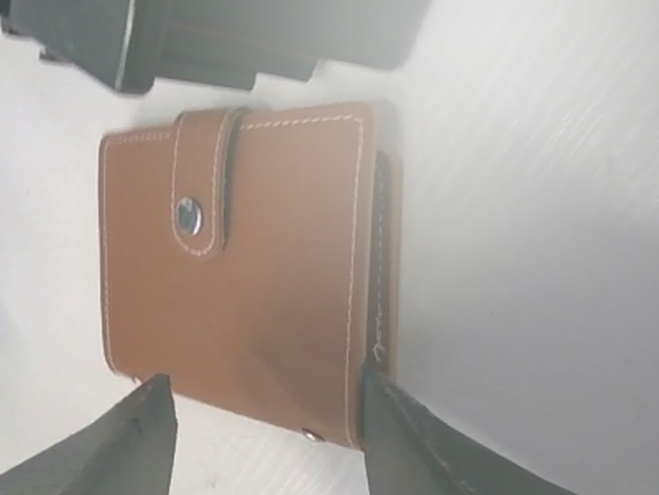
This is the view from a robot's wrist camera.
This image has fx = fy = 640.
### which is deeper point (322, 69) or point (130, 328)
Point (130, 328)

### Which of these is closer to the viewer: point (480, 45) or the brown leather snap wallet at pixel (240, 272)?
Point (480, 45)

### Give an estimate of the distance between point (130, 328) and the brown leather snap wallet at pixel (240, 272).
5.2cm

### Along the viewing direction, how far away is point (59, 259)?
24.3cm

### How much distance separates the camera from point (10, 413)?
28.2cm

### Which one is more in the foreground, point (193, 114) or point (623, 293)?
Point (623, 293)

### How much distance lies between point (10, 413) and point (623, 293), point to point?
26.7cm

